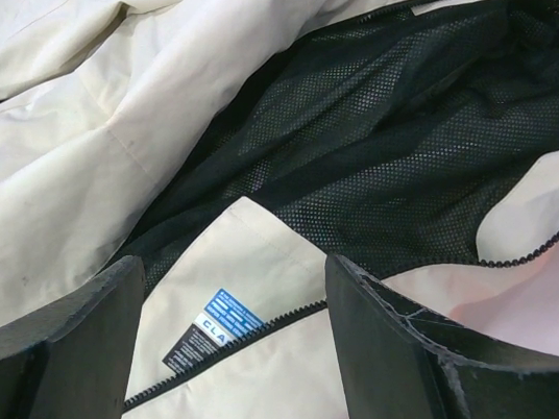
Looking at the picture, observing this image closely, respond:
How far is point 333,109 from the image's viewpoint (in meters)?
0.310

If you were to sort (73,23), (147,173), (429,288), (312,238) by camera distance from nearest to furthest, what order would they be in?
(429,288) < (312,238) < (147,173) < (73,23)

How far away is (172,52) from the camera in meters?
0.296

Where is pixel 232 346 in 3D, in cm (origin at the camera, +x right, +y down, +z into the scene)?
(-3.0, 8.5, 27.6)

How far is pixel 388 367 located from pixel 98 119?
1.022 feet

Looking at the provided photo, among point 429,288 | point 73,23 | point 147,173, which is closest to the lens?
point 429,288

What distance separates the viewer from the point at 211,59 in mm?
306

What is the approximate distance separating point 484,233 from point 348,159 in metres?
0.092

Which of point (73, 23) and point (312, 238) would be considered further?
point (73, 23)

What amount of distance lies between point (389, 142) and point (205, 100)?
0.418 feet

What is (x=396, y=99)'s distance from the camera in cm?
29.4

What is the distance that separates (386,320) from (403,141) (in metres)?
0.216

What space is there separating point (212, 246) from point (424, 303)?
0.424 feet

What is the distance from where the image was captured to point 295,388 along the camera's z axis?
263 millimetres

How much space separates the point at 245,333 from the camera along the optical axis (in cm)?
27.2

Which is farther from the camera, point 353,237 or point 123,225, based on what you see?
point 123,225

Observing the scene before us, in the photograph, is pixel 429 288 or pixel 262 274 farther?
pixel 262 274

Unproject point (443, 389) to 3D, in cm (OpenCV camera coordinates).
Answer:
(2.3, 2.6, 6.6)

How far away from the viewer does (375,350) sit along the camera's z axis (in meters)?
0.098

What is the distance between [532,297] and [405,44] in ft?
0.619

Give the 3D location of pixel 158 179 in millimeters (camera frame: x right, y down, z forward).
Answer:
(-89, -22, 322)

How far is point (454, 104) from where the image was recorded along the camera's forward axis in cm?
29.8

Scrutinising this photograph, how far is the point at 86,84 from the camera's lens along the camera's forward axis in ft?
1.123
